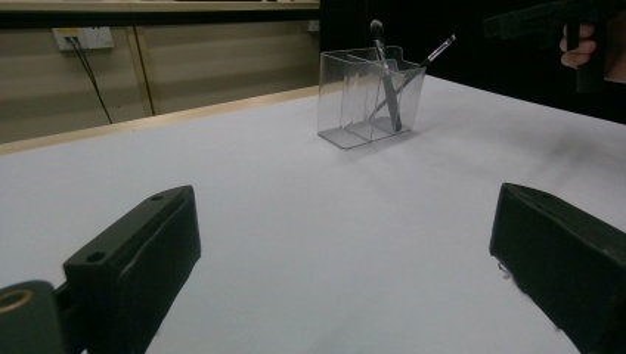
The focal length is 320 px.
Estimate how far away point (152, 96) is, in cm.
140.7
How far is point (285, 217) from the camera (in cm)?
26.8
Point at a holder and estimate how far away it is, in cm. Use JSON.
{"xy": [371, 89], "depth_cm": 35.5}
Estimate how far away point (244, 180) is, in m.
0.31
